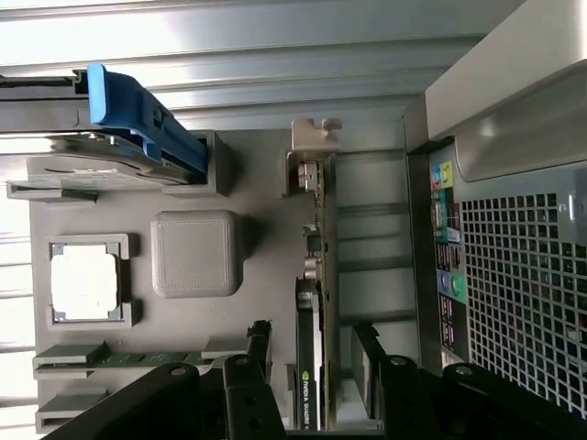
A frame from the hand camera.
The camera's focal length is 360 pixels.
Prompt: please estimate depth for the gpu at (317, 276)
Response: roughly 18.5cm

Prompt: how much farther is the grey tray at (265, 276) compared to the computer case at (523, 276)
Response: roughly 9.9cm

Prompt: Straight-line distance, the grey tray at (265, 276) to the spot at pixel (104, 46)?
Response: roughly 20.5cm

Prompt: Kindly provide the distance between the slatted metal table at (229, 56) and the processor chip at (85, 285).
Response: roughly 19.0cm

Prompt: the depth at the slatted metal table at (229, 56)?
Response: roughly 26.2cm

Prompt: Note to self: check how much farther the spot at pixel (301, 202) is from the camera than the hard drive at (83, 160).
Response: roughly 12.4cm

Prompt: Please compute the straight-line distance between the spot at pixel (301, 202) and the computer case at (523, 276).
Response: roughly 14.4cm

